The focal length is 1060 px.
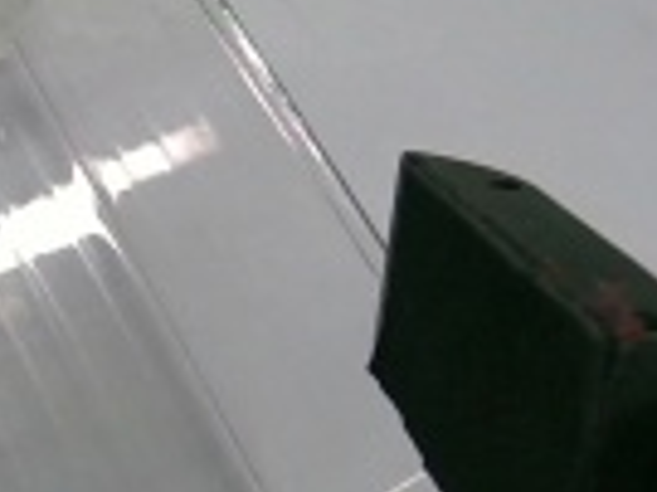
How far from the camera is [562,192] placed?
0.260 metres

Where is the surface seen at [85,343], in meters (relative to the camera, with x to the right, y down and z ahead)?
(-0.048, 0.019, 0.203)

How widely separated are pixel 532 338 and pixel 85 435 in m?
0.122

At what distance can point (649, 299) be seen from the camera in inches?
3.58

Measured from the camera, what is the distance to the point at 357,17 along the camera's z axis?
0.263m

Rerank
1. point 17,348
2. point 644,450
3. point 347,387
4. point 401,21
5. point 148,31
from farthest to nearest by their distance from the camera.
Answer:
point 401,21
point 148,31
point 347,387
point 17,348
point 644,450

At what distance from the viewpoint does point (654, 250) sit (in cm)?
26.2

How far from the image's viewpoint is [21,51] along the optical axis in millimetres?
227

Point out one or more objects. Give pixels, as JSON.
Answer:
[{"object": "clear plastic tray", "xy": [187, 450]}]

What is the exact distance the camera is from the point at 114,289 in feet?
0.689

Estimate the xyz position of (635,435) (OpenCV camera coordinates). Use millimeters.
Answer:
(22, 15, 87)

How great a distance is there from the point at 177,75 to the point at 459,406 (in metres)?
0.153

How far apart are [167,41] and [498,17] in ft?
0.278

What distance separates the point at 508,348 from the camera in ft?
0.314

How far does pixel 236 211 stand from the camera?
0.228 meters

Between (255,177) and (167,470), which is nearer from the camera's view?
(167,470)

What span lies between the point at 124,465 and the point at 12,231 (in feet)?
0.174

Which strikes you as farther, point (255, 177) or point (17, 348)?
point (255, 177)
